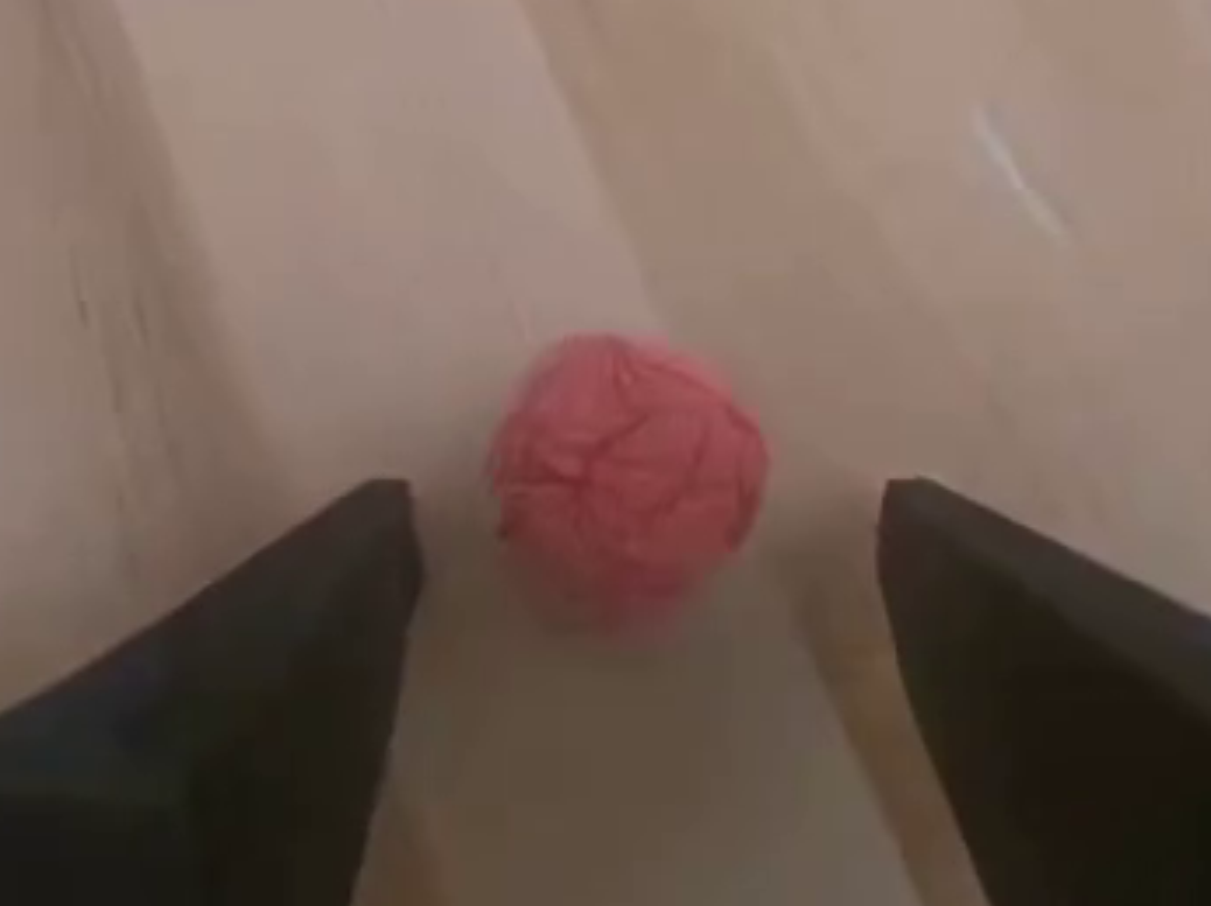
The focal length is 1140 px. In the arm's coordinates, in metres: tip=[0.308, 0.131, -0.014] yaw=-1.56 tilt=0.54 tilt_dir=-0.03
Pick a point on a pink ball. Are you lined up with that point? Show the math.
Pink ball: at (628, 442)
Spot straight below the gripper: (663, 510)
Offset right in the picture ≈ -0.004 m
Offset up in the picture ≈ 0.006 m
Picture right, in the arm's axes = (cos(yaw), sin(yaw)) = (cos(-1.56), sin(-1.56)) = (0.011, -1.000)
Picture up, in the arm's axes = (-sin(yaw), cos(yaw)) = (1.000, 0.011)
Move = offset right * picture right + offset up * picture up = -0.004 * (0.011, -1.000) + 0.006 * (1.000, 0.011) = (0.006, 0.004) m
Target = tip + move = (0.308, 0.131) + (0.006, 0.004) = (0.314, 0.135) m
Distance to move = sqrt(0.006^2 + 0.004^2) = 0.007 m
Lined up (within 0.02 m)? 0.007 < 0.02, so yes
